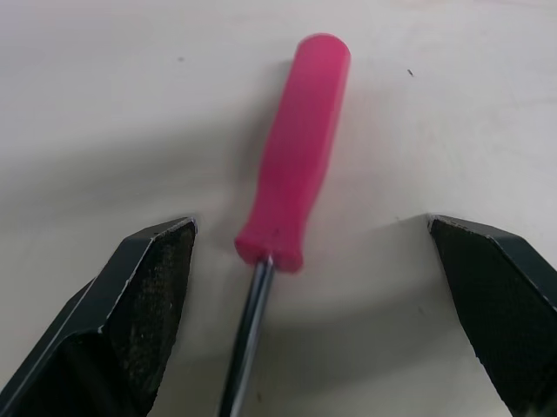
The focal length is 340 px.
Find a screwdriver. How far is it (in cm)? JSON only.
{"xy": [294, 162], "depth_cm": 9.5}
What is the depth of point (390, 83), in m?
0.126
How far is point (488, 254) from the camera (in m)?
0.072
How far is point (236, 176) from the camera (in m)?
0.110
